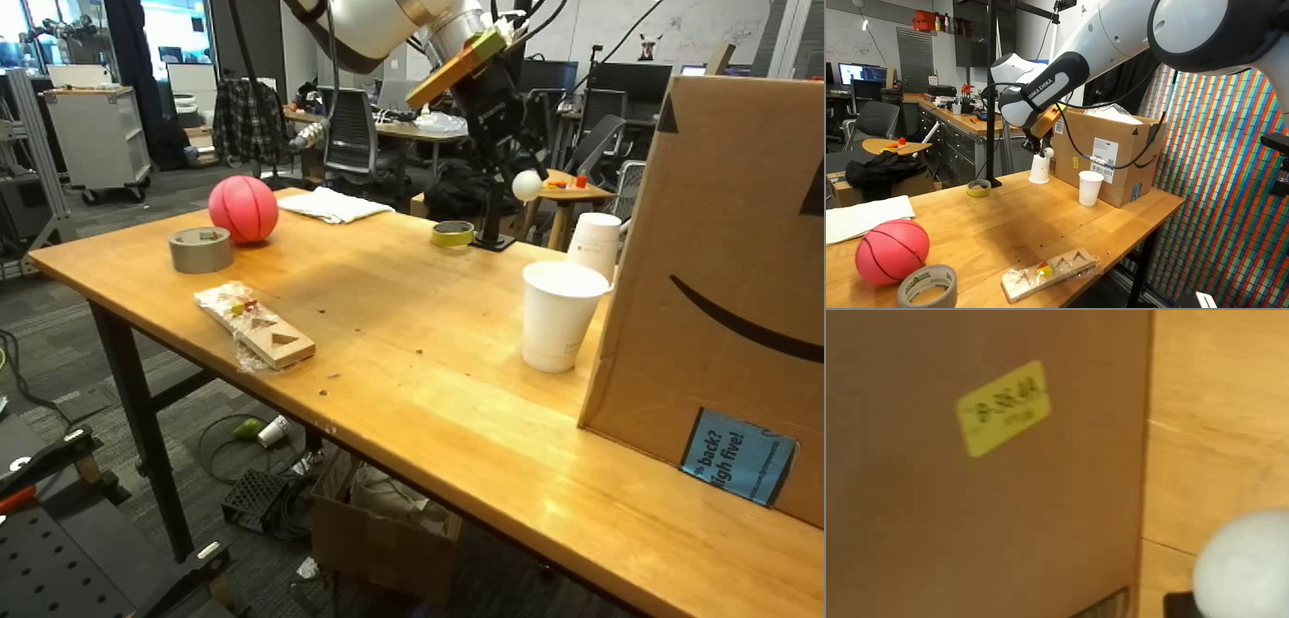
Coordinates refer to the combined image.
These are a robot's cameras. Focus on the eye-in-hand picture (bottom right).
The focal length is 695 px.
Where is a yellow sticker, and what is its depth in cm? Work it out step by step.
Position in the image: (1006, 409)
Endpoints: (991, 382), (1018, 433)
Apparent span = √((1018 − 991)² + (433 − 382)²) = 58 px
True span ≈ 2.5 cm
Depth = focal length × true span / apparent span = 695 × 2.5 / 58 = 30.0 cm
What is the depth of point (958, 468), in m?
0.275
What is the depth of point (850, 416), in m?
0.231
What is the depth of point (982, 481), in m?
0.288
